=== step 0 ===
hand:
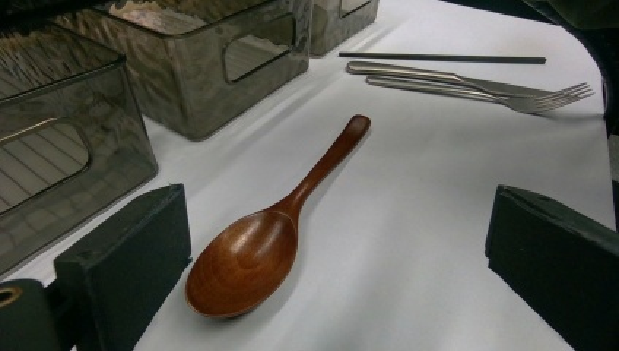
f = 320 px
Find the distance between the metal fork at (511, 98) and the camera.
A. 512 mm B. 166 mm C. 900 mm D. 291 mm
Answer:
D
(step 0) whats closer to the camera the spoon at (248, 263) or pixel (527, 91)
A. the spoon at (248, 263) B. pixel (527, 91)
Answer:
A
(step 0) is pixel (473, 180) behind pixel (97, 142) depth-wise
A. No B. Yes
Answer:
B
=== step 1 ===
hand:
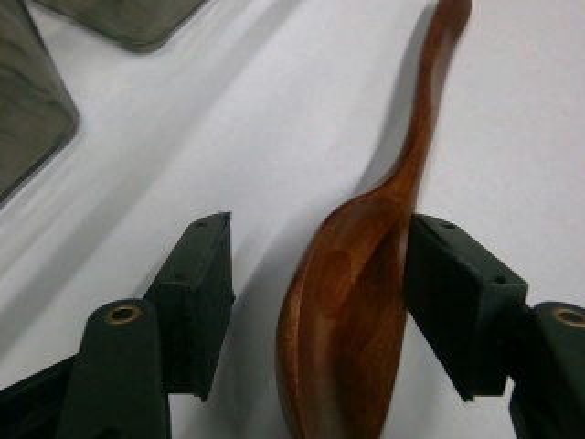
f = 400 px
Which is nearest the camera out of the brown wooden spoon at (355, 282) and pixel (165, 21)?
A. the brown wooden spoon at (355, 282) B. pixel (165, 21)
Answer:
A
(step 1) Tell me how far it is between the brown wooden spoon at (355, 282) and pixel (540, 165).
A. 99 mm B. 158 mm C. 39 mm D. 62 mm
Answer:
A
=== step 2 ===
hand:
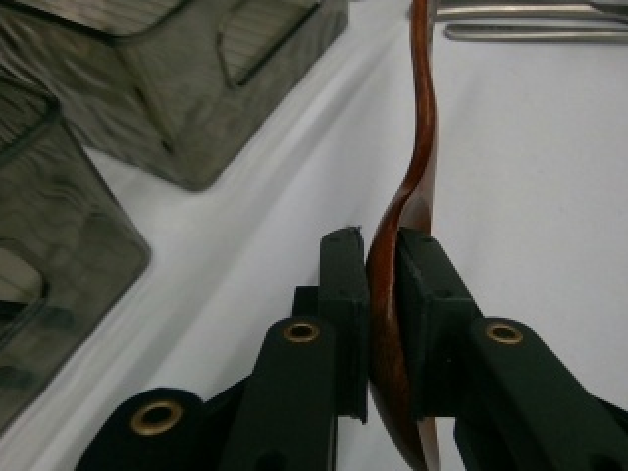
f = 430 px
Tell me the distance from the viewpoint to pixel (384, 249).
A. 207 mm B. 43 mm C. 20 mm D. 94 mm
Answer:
D
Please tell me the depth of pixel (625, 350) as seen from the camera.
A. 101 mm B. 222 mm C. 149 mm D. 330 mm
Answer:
C
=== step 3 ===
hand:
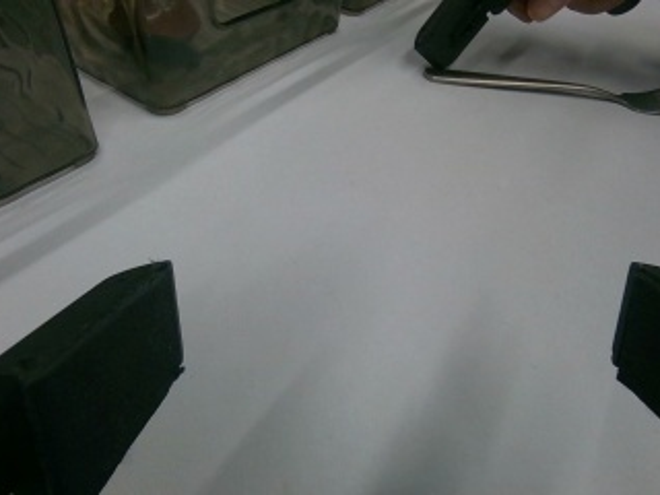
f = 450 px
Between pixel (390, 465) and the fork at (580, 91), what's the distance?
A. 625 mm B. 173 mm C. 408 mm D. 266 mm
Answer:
D
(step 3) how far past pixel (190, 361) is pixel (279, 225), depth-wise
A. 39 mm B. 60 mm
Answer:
A
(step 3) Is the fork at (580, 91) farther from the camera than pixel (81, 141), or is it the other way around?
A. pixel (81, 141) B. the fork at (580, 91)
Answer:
B
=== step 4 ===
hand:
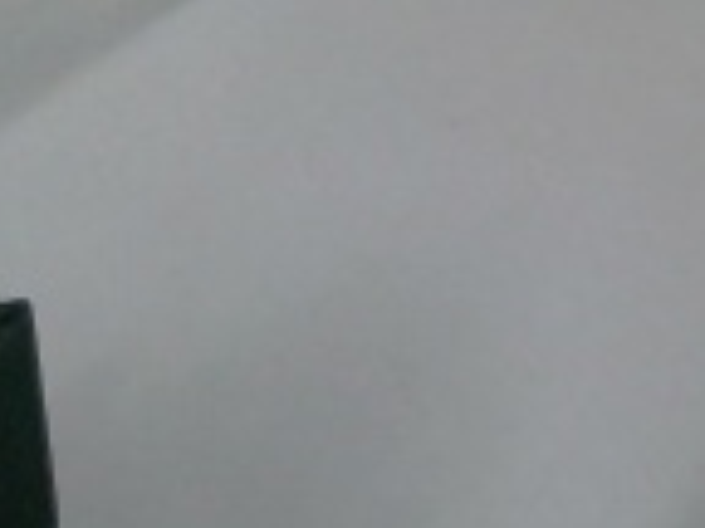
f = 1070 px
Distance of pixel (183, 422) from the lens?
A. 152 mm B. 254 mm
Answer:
A
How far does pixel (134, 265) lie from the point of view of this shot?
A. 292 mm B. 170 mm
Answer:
B
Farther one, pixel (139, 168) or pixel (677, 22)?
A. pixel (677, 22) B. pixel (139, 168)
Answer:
A
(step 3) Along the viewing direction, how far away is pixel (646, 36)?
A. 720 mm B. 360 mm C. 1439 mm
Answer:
B
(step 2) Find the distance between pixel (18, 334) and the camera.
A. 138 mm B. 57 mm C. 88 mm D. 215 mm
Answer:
A
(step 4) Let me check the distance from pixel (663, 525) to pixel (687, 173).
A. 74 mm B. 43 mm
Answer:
A
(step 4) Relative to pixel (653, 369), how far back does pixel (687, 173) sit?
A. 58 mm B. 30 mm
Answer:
B
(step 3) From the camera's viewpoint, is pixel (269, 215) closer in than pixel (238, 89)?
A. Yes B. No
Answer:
A
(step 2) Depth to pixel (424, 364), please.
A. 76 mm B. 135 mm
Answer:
A
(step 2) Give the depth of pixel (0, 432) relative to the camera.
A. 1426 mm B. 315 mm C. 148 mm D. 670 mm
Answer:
C
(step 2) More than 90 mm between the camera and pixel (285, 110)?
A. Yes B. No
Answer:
A
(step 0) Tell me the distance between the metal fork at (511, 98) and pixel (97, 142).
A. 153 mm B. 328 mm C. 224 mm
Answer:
B
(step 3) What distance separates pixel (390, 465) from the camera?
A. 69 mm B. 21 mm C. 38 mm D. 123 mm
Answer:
D
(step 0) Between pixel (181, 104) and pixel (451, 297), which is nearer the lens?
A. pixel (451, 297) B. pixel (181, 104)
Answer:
A
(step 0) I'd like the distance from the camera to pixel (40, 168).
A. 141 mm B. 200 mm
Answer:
B
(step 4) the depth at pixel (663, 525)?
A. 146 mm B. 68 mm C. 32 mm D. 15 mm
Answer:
A
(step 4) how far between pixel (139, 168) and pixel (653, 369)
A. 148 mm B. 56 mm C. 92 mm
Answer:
C
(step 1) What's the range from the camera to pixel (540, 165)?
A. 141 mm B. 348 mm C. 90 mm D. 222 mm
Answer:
A
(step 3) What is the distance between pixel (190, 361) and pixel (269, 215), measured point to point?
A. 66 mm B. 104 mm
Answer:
A
